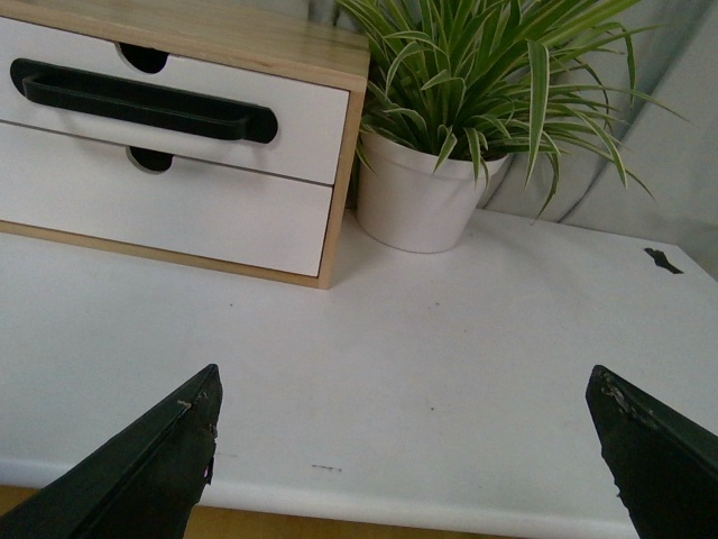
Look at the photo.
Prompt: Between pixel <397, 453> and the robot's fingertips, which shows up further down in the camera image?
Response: pixel <397, 453>

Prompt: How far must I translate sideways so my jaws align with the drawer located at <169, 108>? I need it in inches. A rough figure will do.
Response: left by 6 inches

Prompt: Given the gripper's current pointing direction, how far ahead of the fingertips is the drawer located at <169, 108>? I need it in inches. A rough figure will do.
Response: 11 inches

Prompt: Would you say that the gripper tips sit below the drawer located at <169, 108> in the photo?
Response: yes

